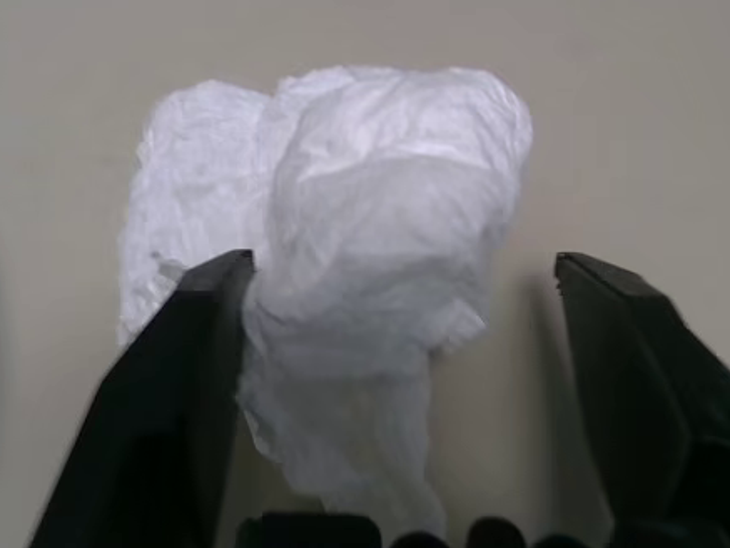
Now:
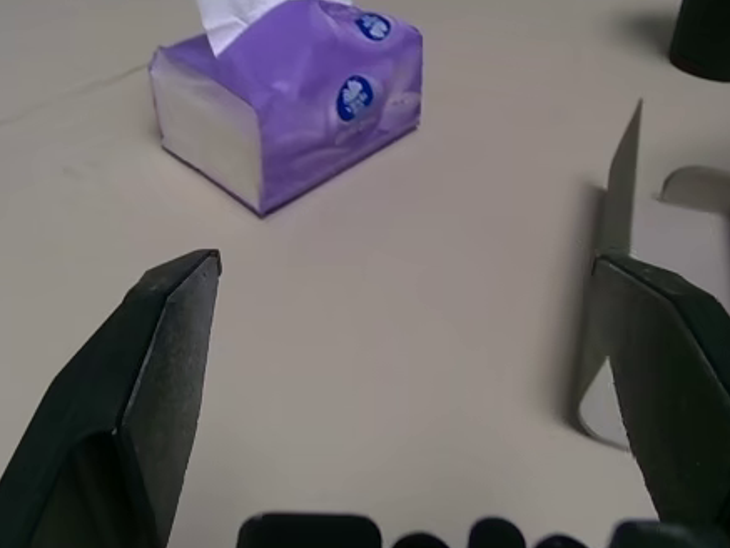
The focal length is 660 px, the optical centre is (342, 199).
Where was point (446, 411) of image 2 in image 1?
[638, 174]
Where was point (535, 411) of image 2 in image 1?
out of view
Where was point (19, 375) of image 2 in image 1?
[27, 105]
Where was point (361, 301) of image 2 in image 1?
[506, 5]
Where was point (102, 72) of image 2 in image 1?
out of view
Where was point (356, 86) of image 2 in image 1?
out of view
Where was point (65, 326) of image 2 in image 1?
[87, 42]
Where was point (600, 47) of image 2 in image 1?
out of view
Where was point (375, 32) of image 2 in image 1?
out of view
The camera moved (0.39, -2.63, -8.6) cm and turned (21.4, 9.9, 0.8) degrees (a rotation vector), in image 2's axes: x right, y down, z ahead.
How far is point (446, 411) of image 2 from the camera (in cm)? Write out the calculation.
Match in image 1: (638, 174)
Lens distortion: small
Corrected for the turn = (638, 174) rotated by (-21.4, -9.9, -0.8) degrees = (522, 420)
Parallax in x = 522 - 446 = 76 px
Pixels from centre = 522 - 342 = 180 px
Depth = (focal length * move right - pixels from centre * move ahead) / parallax = (660 * 0.39 - 180 * (-8.6)) / 76 = (257.4 - (-1548)) / 76 = 1805.4 / 76 = 23.8 cm
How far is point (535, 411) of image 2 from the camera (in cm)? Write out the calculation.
Match in image 1: out of view, so can't triangulate
Estimated depth ~ 23.6 cm
